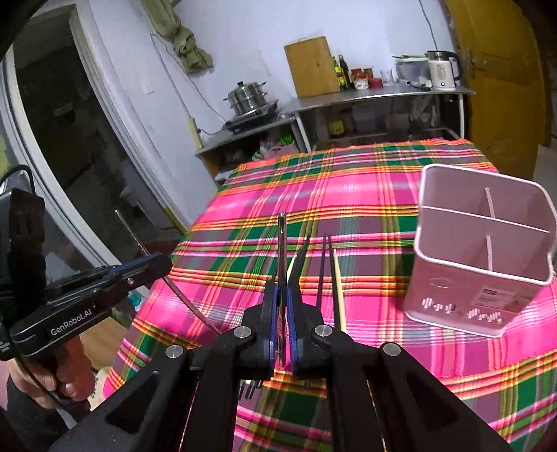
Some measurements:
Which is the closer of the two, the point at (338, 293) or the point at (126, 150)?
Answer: The point at (338, 293)
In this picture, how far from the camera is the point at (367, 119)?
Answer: ~51.0 inches
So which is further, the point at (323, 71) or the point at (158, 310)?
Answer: The point at (323, 71)
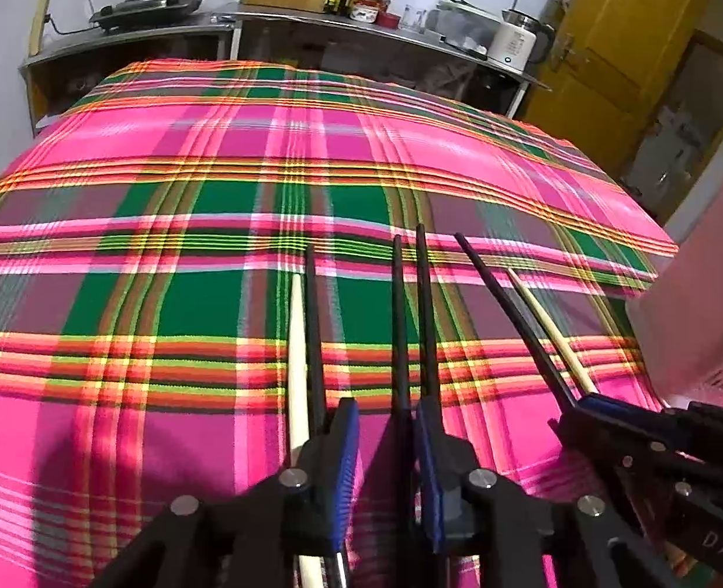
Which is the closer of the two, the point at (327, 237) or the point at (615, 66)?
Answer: The point at (327, 237)
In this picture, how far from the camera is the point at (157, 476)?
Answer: ~3.6 inches
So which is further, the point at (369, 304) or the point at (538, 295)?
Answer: The point at (538, 295)
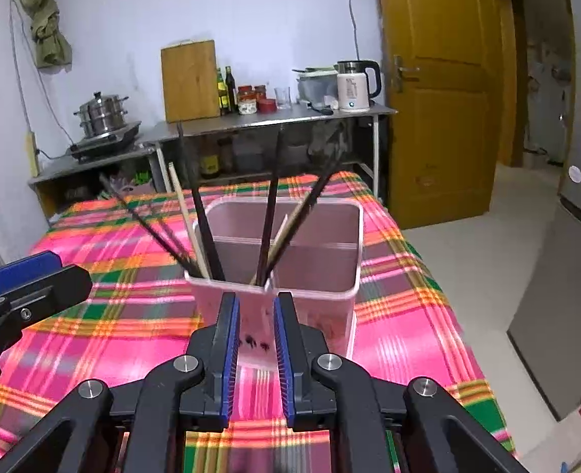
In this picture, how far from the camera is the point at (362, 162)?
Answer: ~65.3 inches
